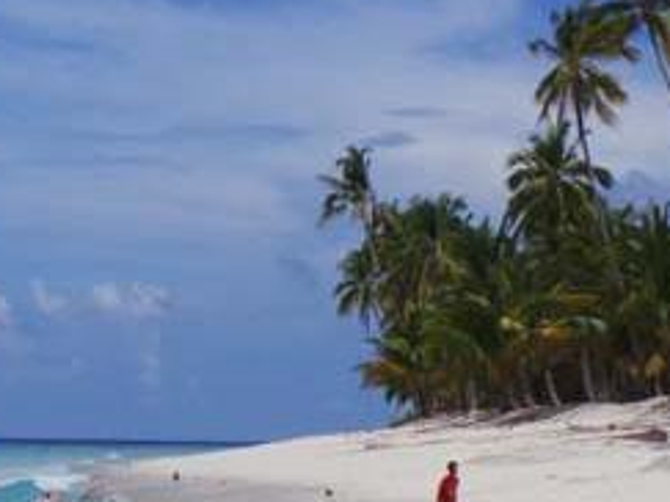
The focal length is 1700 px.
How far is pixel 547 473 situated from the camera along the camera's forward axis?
133 feet

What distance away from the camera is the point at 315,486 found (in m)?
50.7

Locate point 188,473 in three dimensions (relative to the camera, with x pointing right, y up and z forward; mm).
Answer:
(-6188, -9411, 71773)

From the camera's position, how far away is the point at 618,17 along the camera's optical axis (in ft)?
190

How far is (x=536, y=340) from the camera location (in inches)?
2855

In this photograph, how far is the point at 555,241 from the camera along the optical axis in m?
79.6

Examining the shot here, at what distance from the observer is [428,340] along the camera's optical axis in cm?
7853

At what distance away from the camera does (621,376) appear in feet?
256

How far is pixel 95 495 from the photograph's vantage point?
198ft

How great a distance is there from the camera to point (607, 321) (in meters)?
66.4

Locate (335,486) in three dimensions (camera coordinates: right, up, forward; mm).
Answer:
(-9, -6836, 49433)
